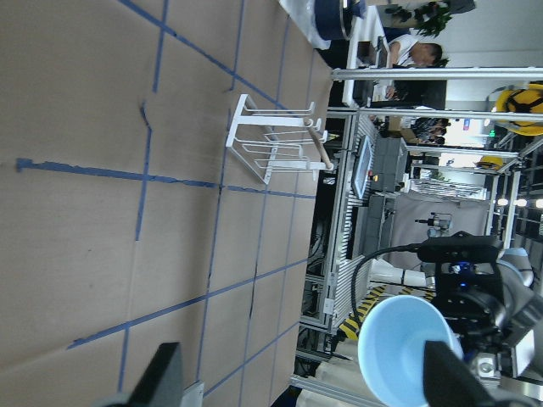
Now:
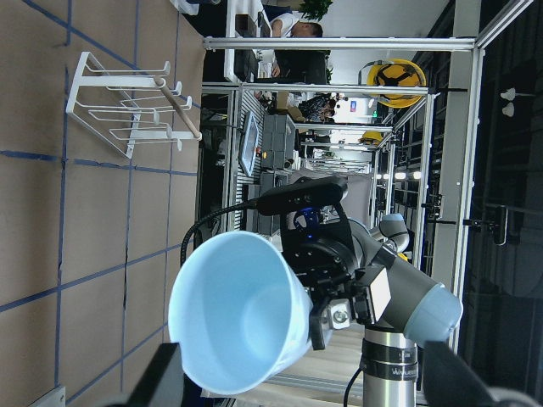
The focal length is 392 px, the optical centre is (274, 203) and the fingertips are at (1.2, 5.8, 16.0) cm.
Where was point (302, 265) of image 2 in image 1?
[453, 311]
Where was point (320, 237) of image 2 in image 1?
[473, 287]
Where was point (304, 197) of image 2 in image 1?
[461, 253]
